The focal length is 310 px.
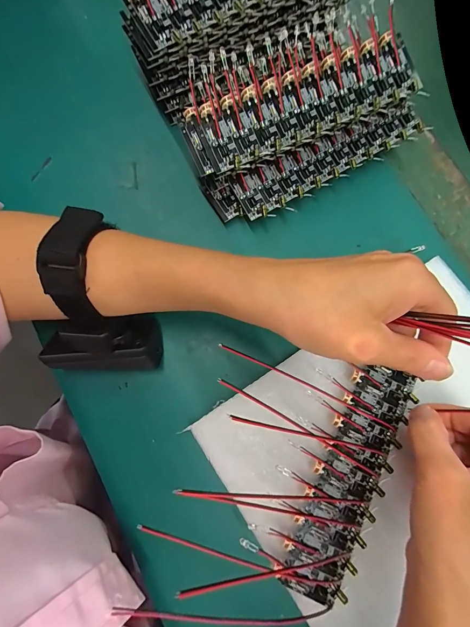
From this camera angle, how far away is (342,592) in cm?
18.6

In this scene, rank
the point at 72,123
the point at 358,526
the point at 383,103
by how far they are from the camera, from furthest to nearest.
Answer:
the point at 72,123
the point at 383,103
the point at 358,526

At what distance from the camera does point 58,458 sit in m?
0.213

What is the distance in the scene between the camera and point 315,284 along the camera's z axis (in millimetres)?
138

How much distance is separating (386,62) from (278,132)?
0.097m

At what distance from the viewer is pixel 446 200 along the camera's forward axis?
0.804 feet

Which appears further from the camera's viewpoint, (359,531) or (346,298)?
(359,531)

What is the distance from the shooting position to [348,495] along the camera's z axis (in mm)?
196

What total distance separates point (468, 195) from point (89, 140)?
43.6cm

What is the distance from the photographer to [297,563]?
18.9 cm

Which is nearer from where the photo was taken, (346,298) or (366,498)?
(346,298)

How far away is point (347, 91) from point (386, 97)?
0.029 meters

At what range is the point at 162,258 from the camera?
160 millimetres

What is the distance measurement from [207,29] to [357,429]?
11.10 inches

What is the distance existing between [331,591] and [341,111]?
311 millimetres

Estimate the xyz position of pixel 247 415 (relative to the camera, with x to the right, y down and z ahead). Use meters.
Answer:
(0.008, 0.068, 0.208)

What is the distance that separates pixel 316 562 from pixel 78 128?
0.502m

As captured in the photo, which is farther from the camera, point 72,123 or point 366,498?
point 72,123

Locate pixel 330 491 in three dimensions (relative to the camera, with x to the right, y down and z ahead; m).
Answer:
(0.060, 0.113, 0.196)

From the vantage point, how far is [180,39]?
7.67 inches

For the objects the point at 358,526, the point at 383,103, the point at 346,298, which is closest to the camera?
the point at 346,298

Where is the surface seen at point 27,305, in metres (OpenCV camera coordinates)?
(-0.123, -0.005, 0.183)

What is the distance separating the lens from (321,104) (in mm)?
211
